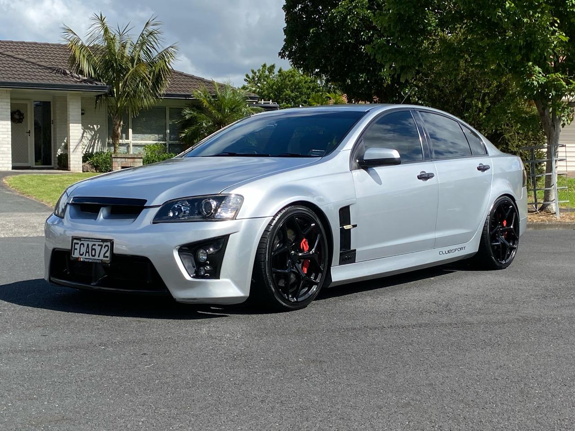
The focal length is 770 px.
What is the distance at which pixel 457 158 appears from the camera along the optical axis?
7062 millimetres

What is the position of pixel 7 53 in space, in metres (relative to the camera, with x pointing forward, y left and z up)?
(26.30, 9.57, 5.53)

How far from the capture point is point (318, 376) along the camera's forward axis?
3910 mm

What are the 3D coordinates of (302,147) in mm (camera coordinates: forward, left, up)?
(6121, -116, 537)

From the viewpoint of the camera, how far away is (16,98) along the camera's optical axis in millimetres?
26219

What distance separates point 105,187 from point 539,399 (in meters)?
3.20

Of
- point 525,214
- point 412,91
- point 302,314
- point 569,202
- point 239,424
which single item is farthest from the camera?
point 412,91

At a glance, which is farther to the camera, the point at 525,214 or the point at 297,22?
the point at 297,22

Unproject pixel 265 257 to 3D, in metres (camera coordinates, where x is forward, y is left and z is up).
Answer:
(5.10, 0.14, -0.28)

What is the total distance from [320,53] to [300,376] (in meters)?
22.4

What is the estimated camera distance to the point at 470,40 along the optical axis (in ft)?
43.4

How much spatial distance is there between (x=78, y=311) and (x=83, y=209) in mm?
710

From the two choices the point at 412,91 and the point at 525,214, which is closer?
the point at 525,214

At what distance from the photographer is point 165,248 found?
4871 mm

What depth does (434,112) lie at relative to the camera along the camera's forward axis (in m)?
7.14

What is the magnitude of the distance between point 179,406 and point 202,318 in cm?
178

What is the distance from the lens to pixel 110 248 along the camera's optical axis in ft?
16.4

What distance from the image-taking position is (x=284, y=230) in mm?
5277

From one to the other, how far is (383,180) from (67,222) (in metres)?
2.43

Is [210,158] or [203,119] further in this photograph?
[203,119]

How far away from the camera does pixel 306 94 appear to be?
240 feet

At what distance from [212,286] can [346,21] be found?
2020 centimetres

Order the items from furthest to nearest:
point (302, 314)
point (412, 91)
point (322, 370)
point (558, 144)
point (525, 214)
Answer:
point (412, 91), point (558, 144), point (525, 214), point (302, 314), point (322, 370)
